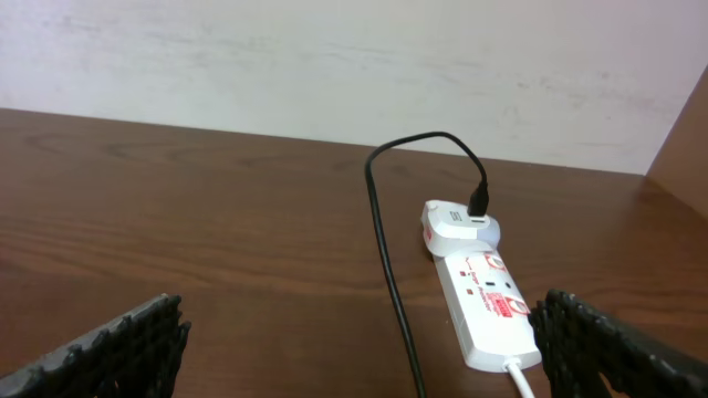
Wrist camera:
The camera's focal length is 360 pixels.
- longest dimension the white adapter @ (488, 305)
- 0.158 m.
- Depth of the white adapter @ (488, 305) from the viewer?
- 0.302 m.
